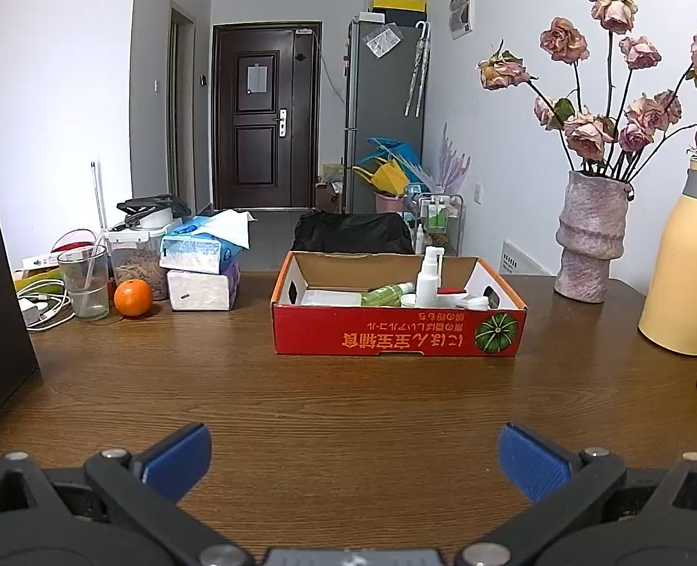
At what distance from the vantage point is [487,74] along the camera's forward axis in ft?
1.917

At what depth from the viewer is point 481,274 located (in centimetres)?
74.2

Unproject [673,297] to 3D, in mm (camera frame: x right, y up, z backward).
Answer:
(520, -13, -589)

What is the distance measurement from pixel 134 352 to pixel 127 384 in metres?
0.078

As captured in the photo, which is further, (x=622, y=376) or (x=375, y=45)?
(x=375, y=45)

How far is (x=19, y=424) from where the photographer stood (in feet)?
1.297

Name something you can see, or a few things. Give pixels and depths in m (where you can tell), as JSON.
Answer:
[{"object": "green bottle", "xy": [390, 294], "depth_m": 0.712}, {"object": "white spray bottle", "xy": [429, 278], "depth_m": 0.593}, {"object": "clear cup", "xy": [84, 281]}, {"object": "yellow thermos jug", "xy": [688, 260], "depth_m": 0.560}, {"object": "red cardboard box", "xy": [398, 335], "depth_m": 0.569}]

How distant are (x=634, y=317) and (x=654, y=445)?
400mm

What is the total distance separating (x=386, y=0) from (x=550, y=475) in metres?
3.620

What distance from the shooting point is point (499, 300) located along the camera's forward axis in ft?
2.136

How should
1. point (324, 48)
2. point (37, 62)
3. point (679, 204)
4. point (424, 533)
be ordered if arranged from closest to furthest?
point (424, 533), point (679, 204), point (37, 62), point (324, 48)

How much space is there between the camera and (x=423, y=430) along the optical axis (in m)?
0.441

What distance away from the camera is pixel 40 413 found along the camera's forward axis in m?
0.420

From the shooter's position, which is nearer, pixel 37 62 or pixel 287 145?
pixel 37 62

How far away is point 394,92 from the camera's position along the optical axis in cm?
308.0

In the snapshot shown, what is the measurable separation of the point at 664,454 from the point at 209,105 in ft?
16.515

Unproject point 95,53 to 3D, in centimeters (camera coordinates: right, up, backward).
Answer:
(-164.4, 152.8, -233.2)

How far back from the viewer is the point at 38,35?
219.7 centimetres
